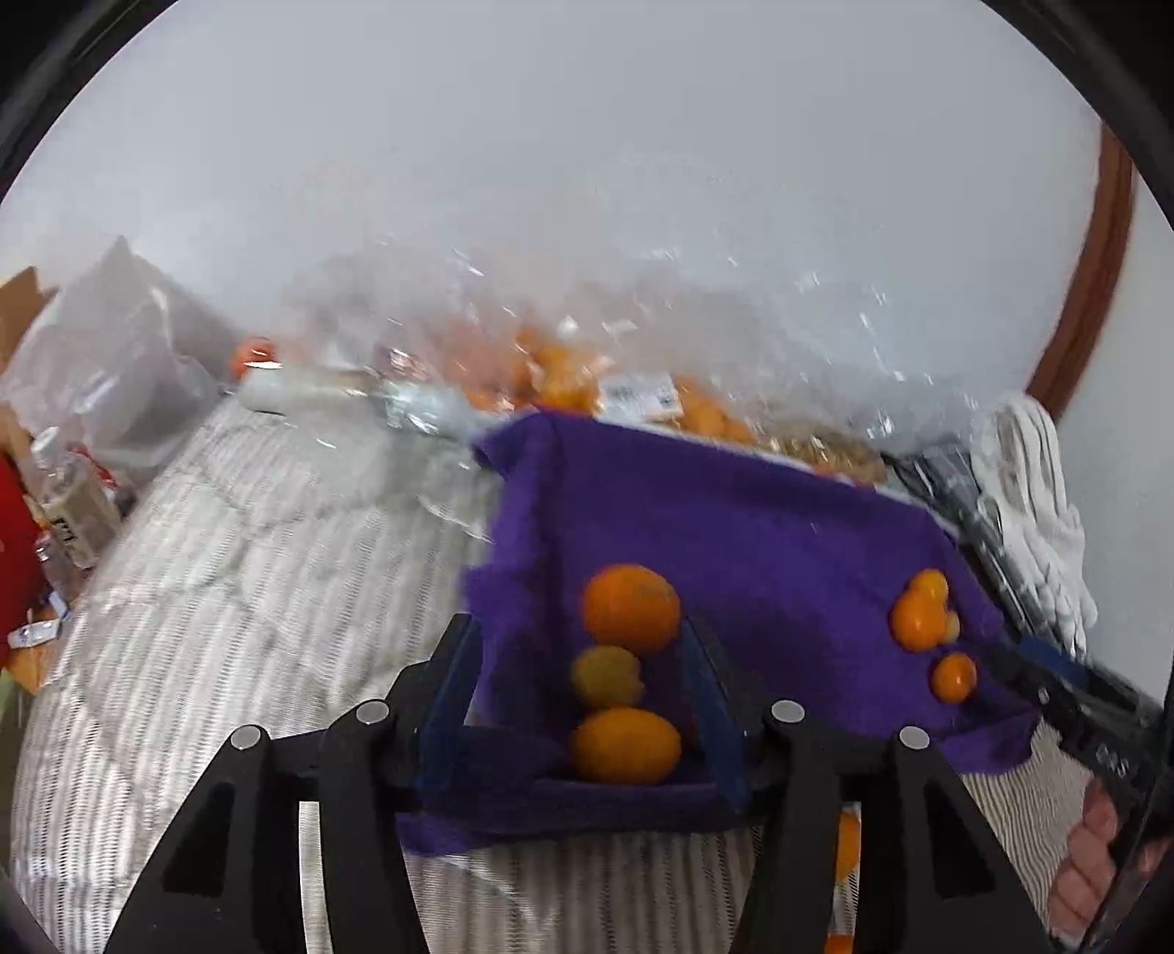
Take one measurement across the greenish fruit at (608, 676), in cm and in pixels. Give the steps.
Physical size ~ 2.5 cm
Edges: (571, 680), (640, 673)
Size in pixels = sqrt((640 - 571)**2 + (680 - 673)**2) = 69 px
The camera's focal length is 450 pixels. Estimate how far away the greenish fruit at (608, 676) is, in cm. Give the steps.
Depth = focal length * physical size / size in pixels = 450 * 2.5 / 69 = 16.3 cm
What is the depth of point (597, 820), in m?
0.110
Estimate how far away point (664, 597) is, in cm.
18.1
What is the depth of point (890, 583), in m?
0.265
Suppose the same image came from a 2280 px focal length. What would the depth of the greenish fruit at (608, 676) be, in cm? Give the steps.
Depth = focal length * physical size / size in pixels = 2280 * 2.5 / 69 = 82.6 cm
